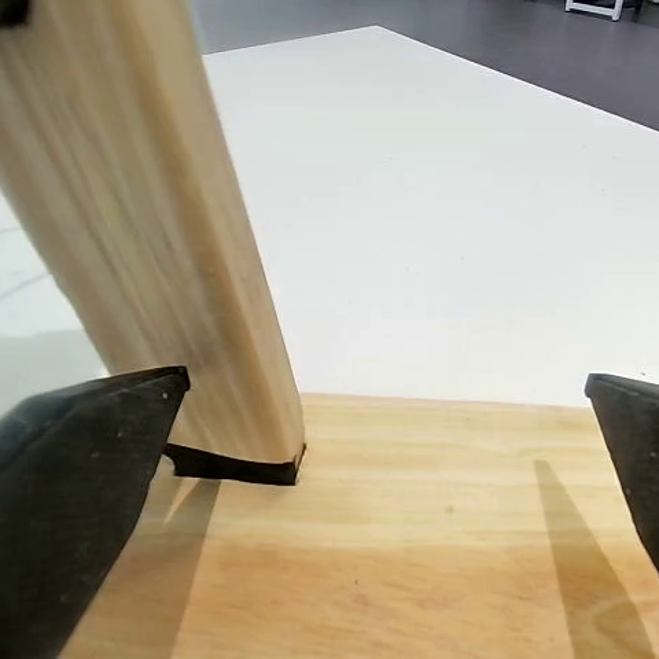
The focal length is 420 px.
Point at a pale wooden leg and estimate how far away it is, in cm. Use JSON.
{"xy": [85, 106], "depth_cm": 6.9}
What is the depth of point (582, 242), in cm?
23.5
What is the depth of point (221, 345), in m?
0.096
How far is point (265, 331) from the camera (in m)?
0.102
